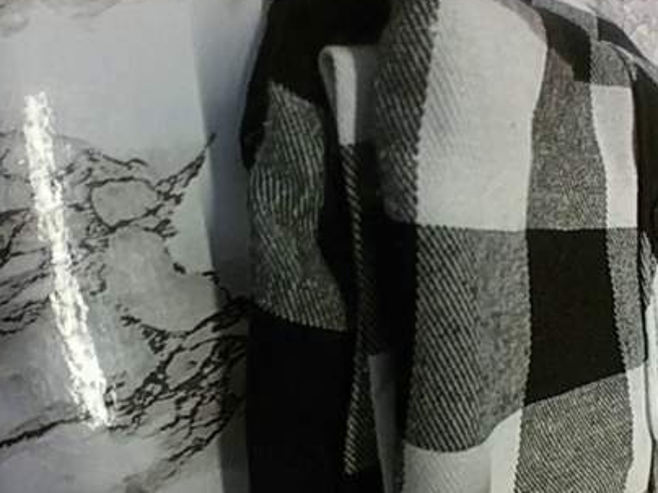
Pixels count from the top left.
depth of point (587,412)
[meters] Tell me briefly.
The camera sees point (587,412) at a depth of 0.12 m.
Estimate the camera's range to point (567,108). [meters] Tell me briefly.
The range from the camera to point (567,108) is 0.12 m.
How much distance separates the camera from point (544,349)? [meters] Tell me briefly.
The camera is separated from point (544,349) by 0.11 m.
